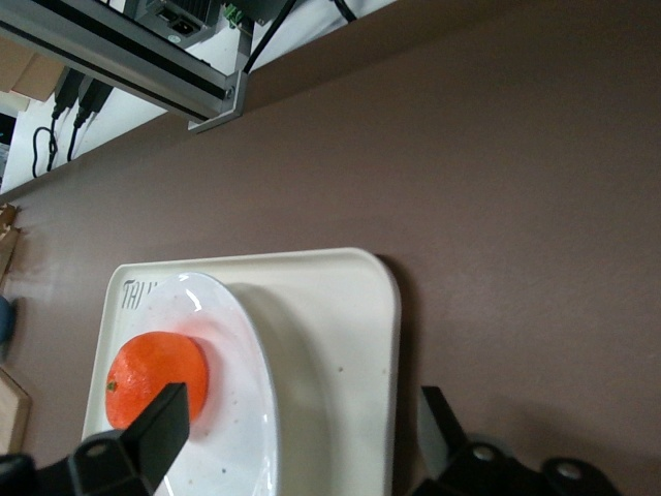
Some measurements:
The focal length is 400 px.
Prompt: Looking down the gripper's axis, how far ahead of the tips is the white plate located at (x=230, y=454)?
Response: Around 9.5 cm.

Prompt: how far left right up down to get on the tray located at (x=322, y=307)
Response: Right: 0.5 cm / up: 1.7 cm.

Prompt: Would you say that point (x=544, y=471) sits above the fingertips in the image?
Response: No.

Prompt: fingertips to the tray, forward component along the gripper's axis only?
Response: Around 7.5 cm.

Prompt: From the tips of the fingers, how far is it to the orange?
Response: Around 14.8 cm.

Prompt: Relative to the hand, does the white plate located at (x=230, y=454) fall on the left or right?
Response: Left.

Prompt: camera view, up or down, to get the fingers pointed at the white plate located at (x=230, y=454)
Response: Down.

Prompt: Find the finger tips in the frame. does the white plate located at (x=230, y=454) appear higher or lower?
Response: Lower.

